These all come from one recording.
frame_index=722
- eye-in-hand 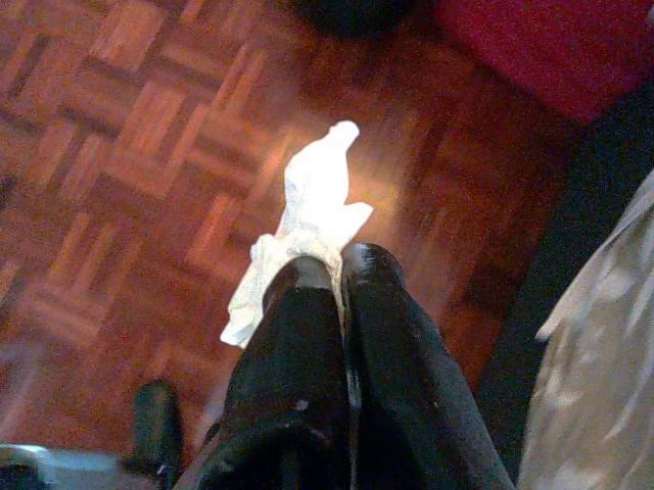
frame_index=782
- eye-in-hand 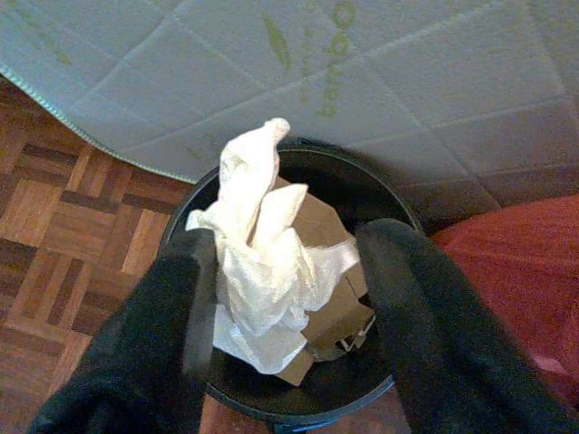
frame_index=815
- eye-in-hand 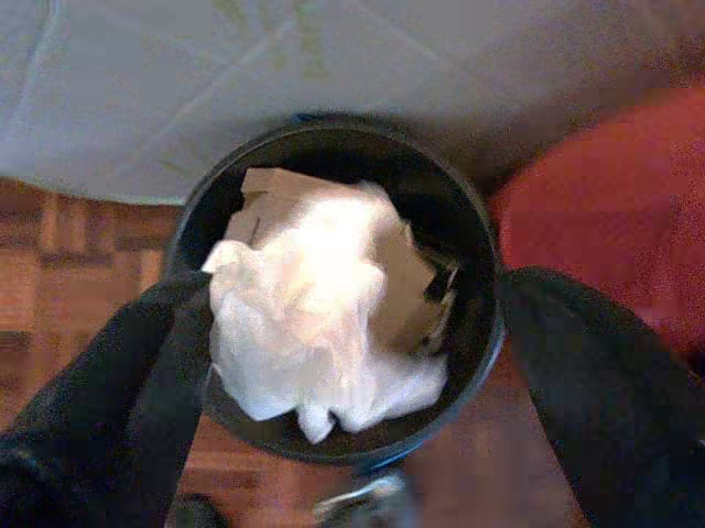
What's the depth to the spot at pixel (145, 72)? about 25.1 cm
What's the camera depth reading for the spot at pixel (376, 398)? about 32.3 cm
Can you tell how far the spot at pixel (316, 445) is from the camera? about 31.5 cm
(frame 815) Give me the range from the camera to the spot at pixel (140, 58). about 23.7 cm
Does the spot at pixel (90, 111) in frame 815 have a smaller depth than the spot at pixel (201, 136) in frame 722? yes
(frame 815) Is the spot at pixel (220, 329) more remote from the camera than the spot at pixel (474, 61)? no
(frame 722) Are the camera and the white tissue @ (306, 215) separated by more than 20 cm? no
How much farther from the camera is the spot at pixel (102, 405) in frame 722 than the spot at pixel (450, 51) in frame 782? 44.6 cm
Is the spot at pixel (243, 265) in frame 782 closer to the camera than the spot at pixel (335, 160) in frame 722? yes
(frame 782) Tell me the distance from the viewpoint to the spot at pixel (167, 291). about 6.7 cm
